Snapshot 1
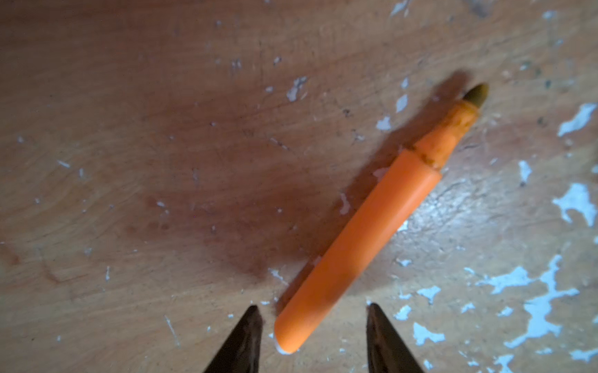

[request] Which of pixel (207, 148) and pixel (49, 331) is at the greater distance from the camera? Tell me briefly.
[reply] Pixel (49, 331).
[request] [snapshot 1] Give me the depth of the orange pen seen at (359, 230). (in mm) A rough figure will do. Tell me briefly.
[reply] Looks like 84 millimetres.
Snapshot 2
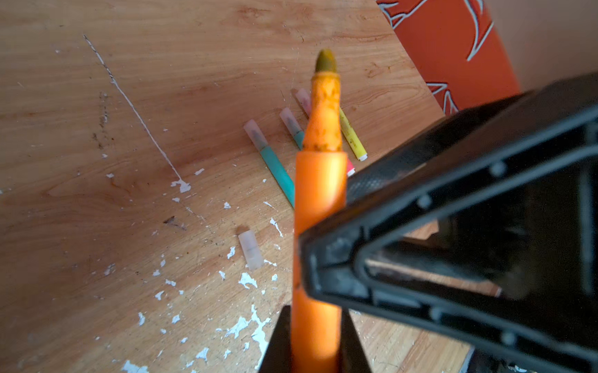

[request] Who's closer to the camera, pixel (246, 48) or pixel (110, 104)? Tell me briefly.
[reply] Pixel (110, 104).
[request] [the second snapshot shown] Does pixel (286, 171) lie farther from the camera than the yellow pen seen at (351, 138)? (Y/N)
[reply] N
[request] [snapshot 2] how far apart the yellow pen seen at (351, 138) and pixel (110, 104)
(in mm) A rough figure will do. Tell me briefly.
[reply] About 282 millimetres.
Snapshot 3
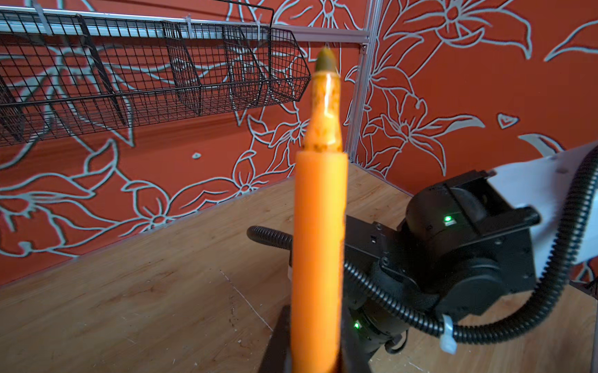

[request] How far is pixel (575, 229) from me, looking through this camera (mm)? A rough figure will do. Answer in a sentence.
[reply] It's 121 millimetres away.
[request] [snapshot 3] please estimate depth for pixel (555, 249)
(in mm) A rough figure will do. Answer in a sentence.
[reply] It's 126 millimetres away.
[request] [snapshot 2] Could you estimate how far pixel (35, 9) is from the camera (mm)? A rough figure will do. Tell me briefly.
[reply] Depth: 232 millimetres.
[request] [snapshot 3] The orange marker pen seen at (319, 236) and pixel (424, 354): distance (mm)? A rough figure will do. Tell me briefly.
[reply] ~432 millimetres
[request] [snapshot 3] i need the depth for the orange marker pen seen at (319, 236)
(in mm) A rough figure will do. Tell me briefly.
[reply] About 61 millimetres from the camera.
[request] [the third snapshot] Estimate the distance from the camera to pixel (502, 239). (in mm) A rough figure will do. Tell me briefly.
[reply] Roughly 136 millimetres.
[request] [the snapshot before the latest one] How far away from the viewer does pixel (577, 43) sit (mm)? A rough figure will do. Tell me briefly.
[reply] Estimated at 66 millimetres.
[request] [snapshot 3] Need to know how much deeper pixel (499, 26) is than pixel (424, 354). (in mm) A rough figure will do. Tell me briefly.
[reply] 140 millimetres.
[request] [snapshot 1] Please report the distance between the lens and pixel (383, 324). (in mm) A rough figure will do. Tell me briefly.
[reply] Roughly 85 millimetres.
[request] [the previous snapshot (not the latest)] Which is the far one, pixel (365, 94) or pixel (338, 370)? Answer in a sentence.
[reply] It would be pixel (365, 94).
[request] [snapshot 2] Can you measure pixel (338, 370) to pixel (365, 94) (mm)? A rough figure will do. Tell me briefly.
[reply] Best guess: 410 millimetres.
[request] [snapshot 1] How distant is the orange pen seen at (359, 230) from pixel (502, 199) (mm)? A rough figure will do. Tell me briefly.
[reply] Roughly 56 millimetres.
